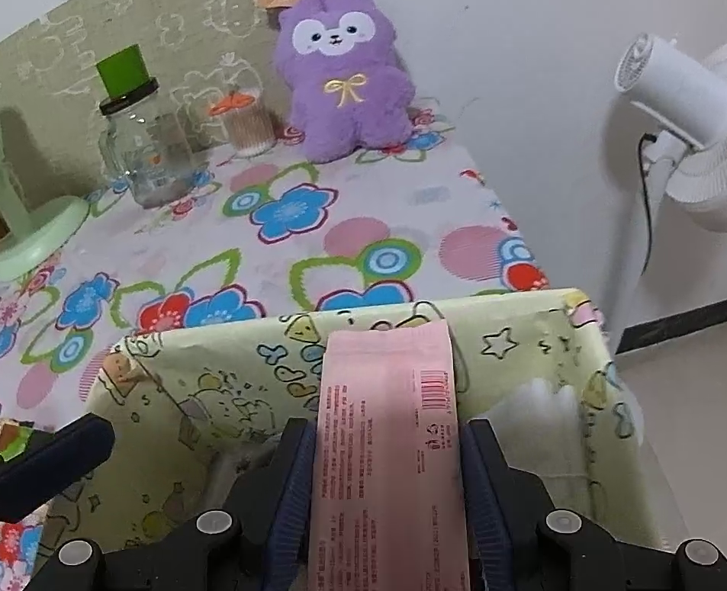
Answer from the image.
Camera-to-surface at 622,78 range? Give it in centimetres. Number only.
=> 48.5
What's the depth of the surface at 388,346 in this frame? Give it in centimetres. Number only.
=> 13.9
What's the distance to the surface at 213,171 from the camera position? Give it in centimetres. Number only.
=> 53.8
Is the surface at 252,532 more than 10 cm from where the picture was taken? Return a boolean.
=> False
